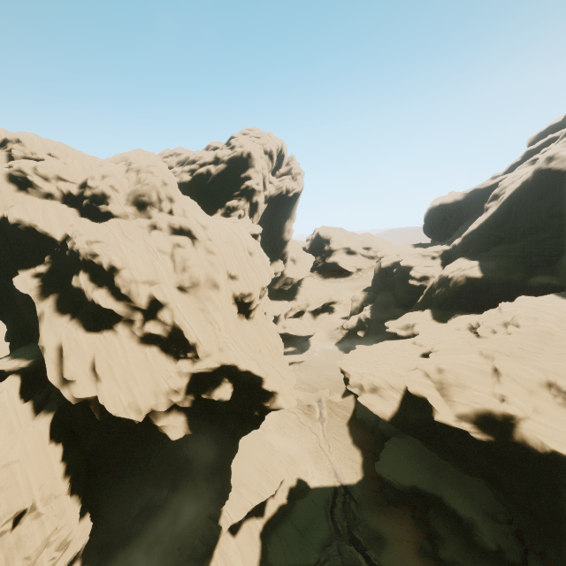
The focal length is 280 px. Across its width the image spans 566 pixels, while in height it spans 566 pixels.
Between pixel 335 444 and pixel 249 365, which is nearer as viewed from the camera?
pixel 249 365

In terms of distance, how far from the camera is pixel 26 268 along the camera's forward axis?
31312 mm

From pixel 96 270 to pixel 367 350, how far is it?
3438 centimetres

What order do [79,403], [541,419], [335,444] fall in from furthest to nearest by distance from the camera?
[335,444], [79,403], [541,419]

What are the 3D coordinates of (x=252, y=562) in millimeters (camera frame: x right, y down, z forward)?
(-3201, 29270, 29688)

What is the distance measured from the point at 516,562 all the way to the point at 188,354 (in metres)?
33.7

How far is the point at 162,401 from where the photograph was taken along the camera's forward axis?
80.1 ft

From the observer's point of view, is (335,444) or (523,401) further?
(335,444)

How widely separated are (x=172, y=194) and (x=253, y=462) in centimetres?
3806

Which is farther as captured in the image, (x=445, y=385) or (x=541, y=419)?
(x=445, y=385)

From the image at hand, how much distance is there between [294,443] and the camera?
4494 cm

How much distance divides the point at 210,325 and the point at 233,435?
10754mm

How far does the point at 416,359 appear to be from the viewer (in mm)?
34469

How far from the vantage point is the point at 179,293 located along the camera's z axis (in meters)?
30.2

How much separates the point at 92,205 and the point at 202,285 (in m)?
19.4

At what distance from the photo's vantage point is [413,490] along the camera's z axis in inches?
1252

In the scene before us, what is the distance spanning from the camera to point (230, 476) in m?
30.2

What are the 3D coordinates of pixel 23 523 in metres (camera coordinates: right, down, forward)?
(-16.88, 15.62, 18.41)

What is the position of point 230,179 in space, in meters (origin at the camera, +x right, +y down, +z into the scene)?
(-9.31, -18.24, 50.09)

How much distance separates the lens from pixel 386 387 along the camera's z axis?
101 ft

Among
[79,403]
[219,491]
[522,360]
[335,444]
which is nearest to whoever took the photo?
[79,403]

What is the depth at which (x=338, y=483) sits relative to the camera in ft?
128

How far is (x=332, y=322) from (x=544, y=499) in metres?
59.2
